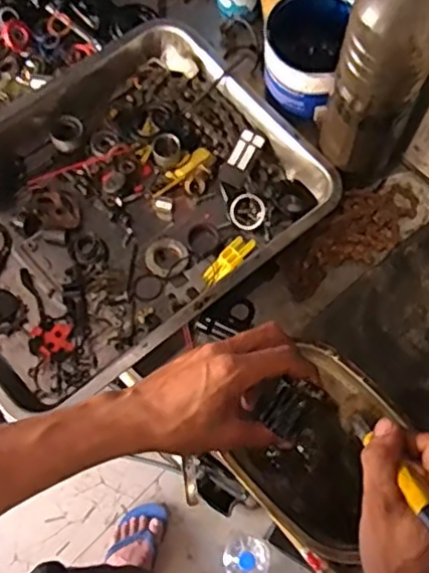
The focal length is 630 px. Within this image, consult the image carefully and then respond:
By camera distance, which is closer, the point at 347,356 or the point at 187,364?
the point at 187,364

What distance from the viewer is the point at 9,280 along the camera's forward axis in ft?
2.100

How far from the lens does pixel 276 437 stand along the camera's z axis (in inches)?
18.89

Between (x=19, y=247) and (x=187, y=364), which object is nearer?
(x=187, y=364)

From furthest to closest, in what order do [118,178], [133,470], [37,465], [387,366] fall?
1. [133,470]
2. [118,178]
3. [387,366]
4. [37,465]

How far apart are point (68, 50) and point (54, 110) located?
3.40 inches

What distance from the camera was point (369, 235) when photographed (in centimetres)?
66.7

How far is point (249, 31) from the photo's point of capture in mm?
752

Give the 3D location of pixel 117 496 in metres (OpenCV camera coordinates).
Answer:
(-0.221, 0.473, 1.387)

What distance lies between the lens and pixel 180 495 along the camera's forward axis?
1.386 meters

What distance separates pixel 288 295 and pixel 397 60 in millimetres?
239

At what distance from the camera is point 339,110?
1.940 feet

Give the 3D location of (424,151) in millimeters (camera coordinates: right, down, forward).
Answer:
(212, -133, 657)

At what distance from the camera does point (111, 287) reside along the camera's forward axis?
638 mm

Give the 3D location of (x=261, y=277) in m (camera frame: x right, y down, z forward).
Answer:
(0.048, -0.007, 0.653)

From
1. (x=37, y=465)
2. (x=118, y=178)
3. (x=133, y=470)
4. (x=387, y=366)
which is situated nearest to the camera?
(x=37, y=465)

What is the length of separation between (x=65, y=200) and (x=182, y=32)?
8.84 inches

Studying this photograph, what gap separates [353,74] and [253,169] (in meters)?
0.163

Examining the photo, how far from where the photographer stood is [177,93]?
72.5 centimetres

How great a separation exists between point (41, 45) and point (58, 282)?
289 mm

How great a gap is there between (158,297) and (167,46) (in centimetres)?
28.1

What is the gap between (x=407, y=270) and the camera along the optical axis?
0.651m

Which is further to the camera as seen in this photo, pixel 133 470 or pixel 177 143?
pixel 133 470
